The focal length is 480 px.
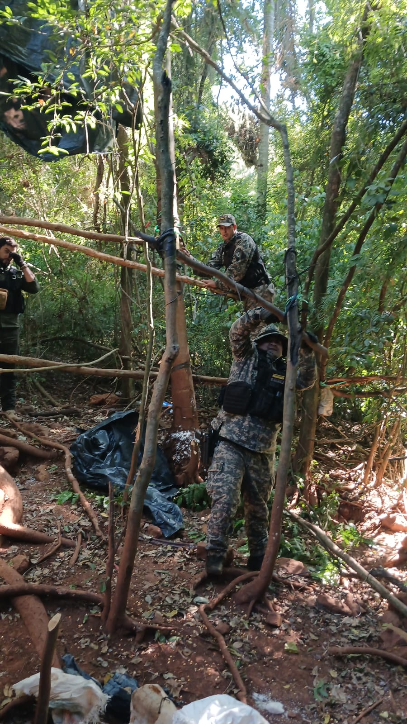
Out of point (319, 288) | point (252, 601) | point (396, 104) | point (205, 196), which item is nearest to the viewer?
point (252, 601)

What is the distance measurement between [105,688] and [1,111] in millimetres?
5074

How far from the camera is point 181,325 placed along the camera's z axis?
5.52 m

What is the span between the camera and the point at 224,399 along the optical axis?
12.5ft

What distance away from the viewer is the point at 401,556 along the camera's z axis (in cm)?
388

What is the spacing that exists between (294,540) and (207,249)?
4192 millimetres

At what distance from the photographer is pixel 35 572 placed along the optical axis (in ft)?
11.1

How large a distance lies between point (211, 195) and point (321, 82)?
9.86ft

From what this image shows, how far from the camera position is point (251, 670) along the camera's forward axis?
2.64 m

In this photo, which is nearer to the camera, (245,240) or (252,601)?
(252,601)

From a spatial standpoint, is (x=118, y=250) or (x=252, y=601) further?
(x=118, y=250)

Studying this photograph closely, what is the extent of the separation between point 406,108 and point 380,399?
110 inches

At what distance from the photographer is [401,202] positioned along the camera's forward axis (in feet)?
12.1

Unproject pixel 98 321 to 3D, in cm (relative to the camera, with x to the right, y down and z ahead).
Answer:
(-180, -70, 818)

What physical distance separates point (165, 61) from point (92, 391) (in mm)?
4788

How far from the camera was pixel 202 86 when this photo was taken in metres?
10.0

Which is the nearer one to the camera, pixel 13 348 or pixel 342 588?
pixel 342 588

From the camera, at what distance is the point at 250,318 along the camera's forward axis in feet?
11.9

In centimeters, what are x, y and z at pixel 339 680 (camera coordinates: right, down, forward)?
(74, 175, 262)

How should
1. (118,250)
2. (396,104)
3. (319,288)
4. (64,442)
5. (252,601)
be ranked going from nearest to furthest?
(252,601) → (396,104) → (319,288) → (64,442) → (118,250)

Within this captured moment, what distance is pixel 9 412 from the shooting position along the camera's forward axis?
230 inches

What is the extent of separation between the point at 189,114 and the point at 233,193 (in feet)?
5.93

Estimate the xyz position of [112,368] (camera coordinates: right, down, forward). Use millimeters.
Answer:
(-1449, 97, 7602)
